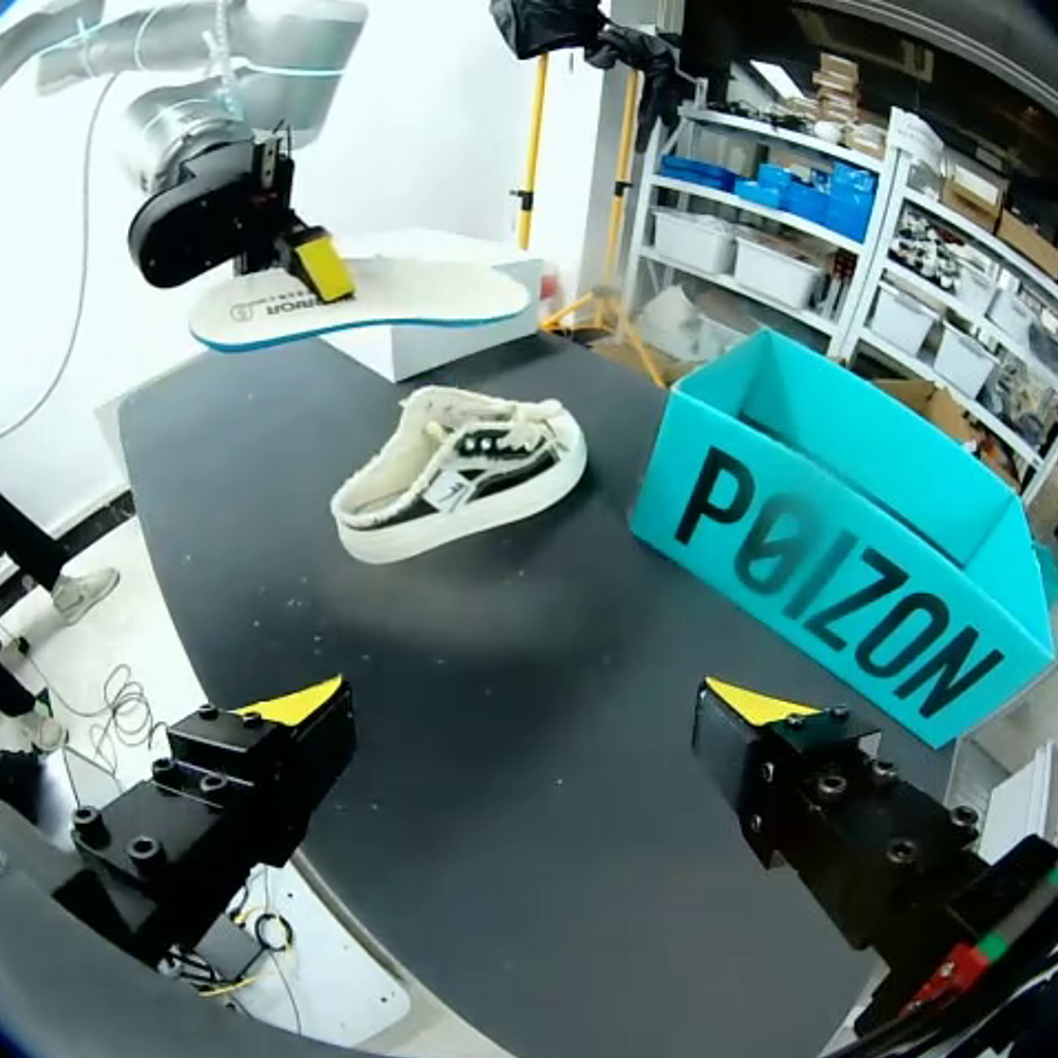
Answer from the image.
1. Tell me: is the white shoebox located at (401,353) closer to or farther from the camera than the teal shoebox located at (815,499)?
farther
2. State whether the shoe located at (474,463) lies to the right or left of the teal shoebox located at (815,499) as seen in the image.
left
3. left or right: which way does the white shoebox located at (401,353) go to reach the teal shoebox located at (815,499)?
right
